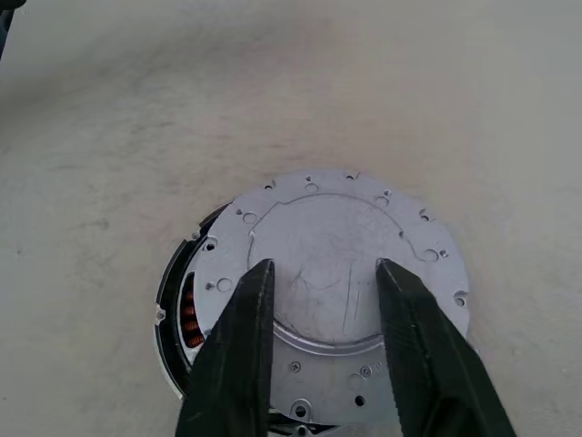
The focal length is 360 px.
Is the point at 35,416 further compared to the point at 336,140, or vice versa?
the point at 336,140

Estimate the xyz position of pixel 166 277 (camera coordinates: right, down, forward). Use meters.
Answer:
(-0.046, 0.022, 0.138)

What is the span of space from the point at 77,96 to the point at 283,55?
0.464 ft

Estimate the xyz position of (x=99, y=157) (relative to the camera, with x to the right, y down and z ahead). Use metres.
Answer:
(-0.108, -0.036, 0.205)

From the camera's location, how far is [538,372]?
0.406 ft

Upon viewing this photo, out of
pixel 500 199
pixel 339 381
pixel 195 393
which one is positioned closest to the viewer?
pixel 195 393

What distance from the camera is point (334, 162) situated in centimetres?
18.4

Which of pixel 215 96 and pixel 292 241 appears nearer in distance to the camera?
pixel 292 241

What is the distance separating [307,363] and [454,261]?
55 millimetres

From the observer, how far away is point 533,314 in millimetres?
133

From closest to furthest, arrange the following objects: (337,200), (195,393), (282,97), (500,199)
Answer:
(195,393) < (337,200) < (500,199) < (282,97)

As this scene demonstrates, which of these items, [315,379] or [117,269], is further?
[117,269]

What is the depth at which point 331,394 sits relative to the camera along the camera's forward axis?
3.58 inches

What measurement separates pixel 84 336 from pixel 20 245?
70 mm

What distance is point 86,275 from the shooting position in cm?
16.2

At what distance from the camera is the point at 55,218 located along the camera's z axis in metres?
0.184

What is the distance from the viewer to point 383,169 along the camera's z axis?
0.586 ft

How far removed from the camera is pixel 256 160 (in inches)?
7.50

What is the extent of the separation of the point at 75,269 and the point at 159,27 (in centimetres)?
21.2

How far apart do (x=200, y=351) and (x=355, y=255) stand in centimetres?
5.5

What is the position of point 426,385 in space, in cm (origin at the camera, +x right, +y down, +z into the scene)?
(2.5, 3.0, 6.3)

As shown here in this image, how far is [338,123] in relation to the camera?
200mm

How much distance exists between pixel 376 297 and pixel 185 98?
0.182 m
